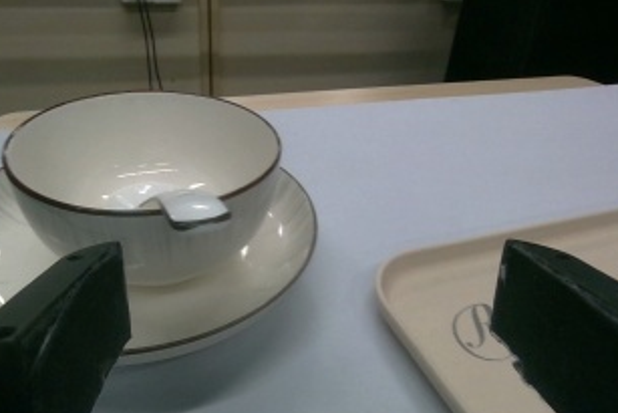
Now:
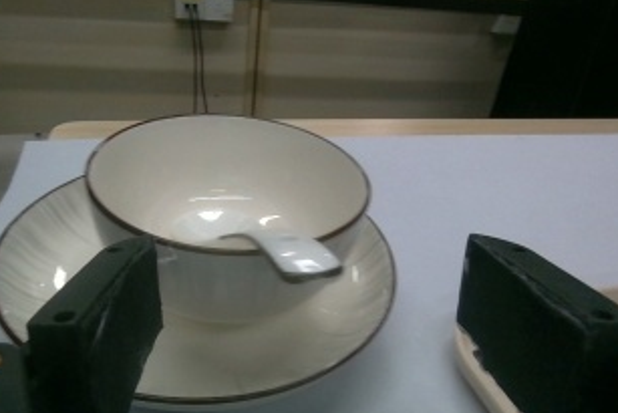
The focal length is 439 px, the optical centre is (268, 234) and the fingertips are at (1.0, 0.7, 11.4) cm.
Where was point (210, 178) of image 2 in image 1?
[135, 153]
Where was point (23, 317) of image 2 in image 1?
out of view
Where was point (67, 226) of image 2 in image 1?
[1, 210]
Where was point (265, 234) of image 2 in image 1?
[169, 194]
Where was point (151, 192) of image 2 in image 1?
[78, 170]
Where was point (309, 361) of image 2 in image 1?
[232, 310]
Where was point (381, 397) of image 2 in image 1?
[308, 340]
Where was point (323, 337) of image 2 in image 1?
[249, 290]
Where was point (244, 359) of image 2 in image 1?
[175, 315]
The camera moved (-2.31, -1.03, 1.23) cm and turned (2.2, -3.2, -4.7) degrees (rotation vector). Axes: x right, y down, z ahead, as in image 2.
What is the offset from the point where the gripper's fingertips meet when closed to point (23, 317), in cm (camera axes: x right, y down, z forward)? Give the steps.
In image 1: out of view, so can't triangulate
Depth by eye: about 16.4 cm
Right of the camera = (x - centre x) * depth / focal length = (23 - 268) * 16.4 / 439 = -9.2 cm
Down from the camera = (y - centre y) * depth / focal length = (317 - 234) * 16.4 / 439 = 3.1 cm
Offset = (right, down, depth) - fingertips = (-9.2, 3.1, 16.4) - (1.0, 0.7, 11.4) = (-10.2, 2.4, 5.0) cm
If I closed now, would that point be between the fingertips? no
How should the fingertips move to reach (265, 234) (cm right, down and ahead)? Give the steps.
In image 1: (169, 194)
Lens distortion: small
Corrected for the turn = (169, 194) rotated by (-2.2, 3.2, 4.7) degrees = (198, 204)
Parallax in x = 198 - 265 = -67 px
Pixels from centre = 198 - 268 = -70 px
Depth = (focal length * move right - pixels from centre * move ahead) / parallax = (439 * (-2.31) - (-70) * 1.23) / (-67) = (-1014.09 - (-86.1)) / (-67) = -927.99 / (-67) = 13.9 cm
Right of the camera = (x - centre x) * depth / focal length = (265 - 268) * 13.9 / 439 = -0.1 cm
Down from the camera = (y - centre y) * depth / focal length = (234 - 234) * 13.9 / 439 = 0.0 cm
Offset = (right, down, depth) - fingertips = (-0.1, 0.0, 13.9) - (1.0, 0.7, 11.4) = (-1.1, -0.7, 2.5) cm
If I closed now, would that point be between the fingertips? no
